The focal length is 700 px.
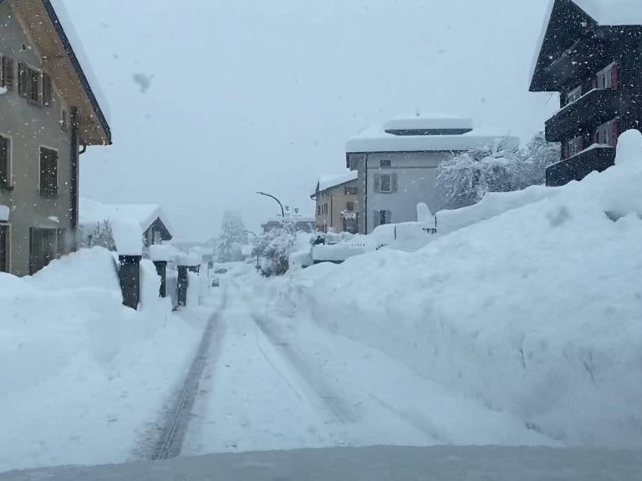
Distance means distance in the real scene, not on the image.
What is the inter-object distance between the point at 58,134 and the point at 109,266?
21.0ft

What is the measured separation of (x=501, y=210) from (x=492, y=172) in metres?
31.0

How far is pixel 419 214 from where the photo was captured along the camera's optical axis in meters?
28.4

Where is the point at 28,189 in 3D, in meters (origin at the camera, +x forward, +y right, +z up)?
(20.66, -8.76, 1.52)

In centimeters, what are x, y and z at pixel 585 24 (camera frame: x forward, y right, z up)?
(2864, 1061, 867)

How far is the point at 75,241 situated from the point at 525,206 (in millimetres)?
15732

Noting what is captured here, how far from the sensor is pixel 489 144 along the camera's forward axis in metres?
52.3

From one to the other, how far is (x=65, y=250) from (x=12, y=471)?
67.2 ft

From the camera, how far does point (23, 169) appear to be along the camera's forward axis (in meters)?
20.4

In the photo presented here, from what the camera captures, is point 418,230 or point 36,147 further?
point 418,230

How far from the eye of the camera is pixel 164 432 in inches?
264

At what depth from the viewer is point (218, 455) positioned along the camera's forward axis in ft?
15.3

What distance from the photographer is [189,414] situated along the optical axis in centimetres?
758

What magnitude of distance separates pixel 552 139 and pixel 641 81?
656 cm

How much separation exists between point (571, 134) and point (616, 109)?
4.37m

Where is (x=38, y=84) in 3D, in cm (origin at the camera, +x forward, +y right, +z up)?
(2120, -870, 479)

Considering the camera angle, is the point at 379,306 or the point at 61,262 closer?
the point at 379,306

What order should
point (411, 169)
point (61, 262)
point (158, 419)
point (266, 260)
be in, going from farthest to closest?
point (266, 260) > point (411, 169) > point (61, 262) > point (158, 419)

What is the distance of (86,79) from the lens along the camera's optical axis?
2227 centimetres

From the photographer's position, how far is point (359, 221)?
2011 inches

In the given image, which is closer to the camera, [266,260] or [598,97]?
[598,97]

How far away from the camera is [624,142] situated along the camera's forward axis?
16513 millimetres

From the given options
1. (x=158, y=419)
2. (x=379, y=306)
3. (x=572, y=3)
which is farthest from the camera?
(x=572, y=3)
